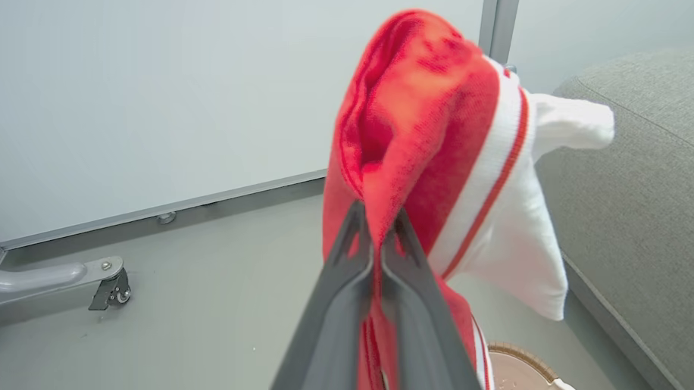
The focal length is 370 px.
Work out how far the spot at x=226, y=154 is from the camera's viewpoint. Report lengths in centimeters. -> 69.0 cm.
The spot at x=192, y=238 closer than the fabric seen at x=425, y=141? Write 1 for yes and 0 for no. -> 0
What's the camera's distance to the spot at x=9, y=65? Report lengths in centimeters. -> 51.5 cm.
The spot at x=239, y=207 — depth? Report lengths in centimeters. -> 81.5 cm.
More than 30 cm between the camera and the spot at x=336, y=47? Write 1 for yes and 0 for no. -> 1
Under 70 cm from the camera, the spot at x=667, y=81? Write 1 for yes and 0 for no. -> 1
